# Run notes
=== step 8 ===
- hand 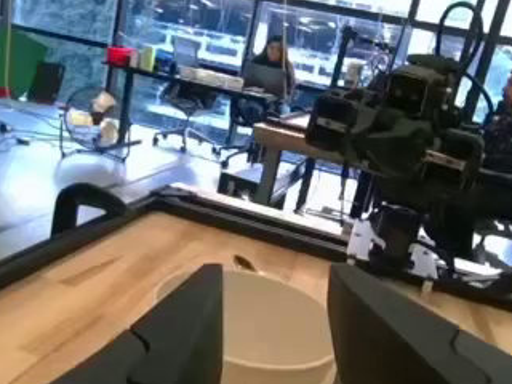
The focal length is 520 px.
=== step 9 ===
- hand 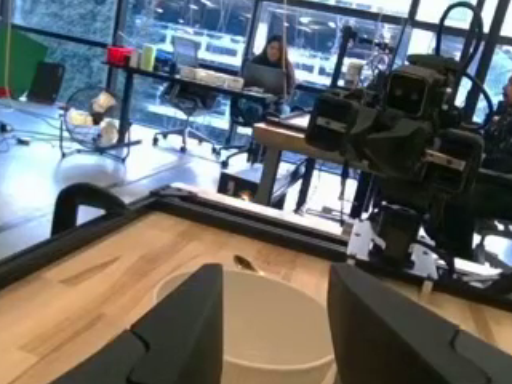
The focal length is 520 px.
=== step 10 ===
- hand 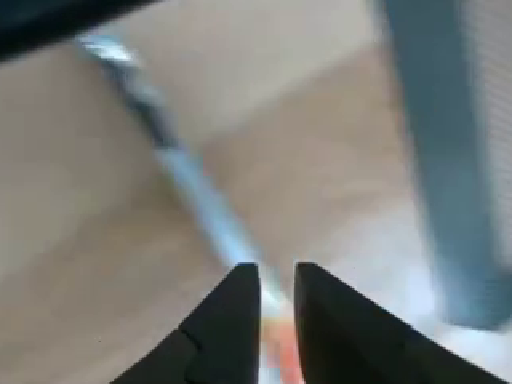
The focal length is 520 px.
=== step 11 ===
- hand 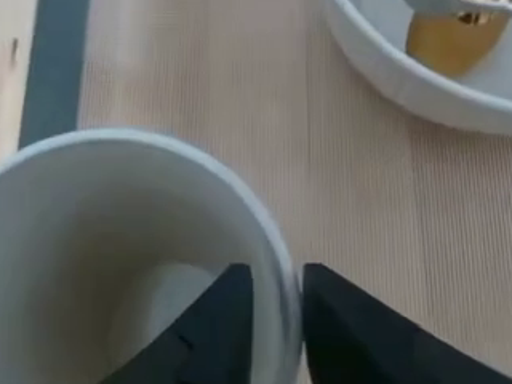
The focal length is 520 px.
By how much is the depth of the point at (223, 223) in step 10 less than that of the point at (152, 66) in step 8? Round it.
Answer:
15 ft.
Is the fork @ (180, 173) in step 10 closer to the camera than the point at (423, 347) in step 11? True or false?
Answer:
False.
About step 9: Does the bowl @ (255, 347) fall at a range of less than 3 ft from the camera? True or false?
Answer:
True.
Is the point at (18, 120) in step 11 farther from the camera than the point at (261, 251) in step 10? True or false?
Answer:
True.
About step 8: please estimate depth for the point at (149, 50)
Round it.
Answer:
About 15 ft.
